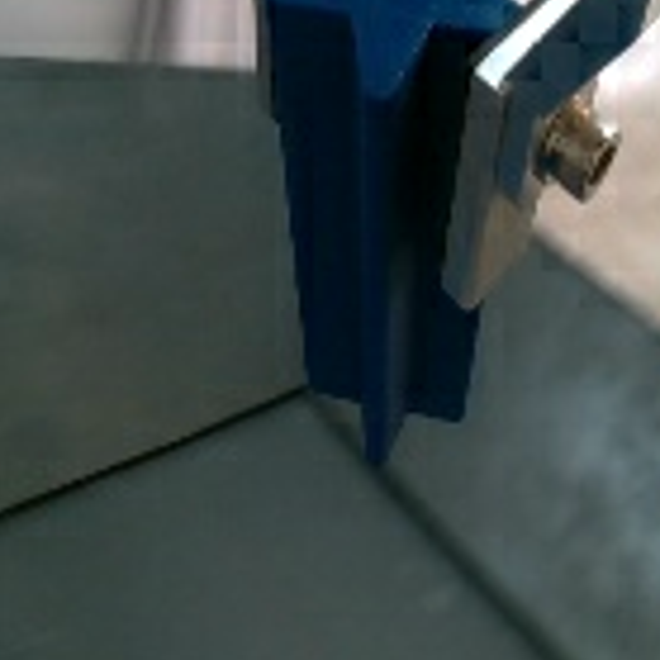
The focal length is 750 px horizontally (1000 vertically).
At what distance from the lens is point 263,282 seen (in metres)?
0.60

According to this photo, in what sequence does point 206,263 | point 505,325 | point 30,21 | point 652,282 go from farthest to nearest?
point 30,21, point 652,282, point 505,325, point 206,263

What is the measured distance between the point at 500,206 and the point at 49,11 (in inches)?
36.87

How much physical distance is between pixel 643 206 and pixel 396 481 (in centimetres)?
29.5

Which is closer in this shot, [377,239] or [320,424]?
[377,239]

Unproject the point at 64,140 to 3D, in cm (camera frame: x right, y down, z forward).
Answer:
(-17.4, -9.3, 48.6)

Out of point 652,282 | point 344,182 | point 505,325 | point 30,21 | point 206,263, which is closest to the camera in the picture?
point 344,182

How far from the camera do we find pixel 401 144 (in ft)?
0.37

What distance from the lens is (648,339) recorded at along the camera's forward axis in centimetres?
57.4

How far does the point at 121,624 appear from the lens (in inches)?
16.50

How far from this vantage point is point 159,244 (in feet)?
1.74

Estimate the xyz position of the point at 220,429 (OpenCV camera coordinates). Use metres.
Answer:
(-0.082, 0.056, 0.566)

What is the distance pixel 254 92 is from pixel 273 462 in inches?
9.04

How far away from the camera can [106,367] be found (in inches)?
19.34

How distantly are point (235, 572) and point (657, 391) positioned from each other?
32.8cm

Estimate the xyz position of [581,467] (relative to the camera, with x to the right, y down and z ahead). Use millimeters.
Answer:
(186, 76, 549)

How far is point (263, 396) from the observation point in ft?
1.95

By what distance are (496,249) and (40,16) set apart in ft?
3.05

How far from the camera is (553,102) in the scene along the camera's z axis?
10.0 centimetres

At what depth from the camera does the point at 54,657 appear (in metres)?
0.39

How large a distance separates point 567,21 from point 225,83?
1.723 feet

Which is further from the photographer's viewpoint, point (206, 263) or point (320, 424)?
point (320, 424)

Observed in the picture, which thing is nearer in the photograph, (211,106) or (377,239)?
(377,239)
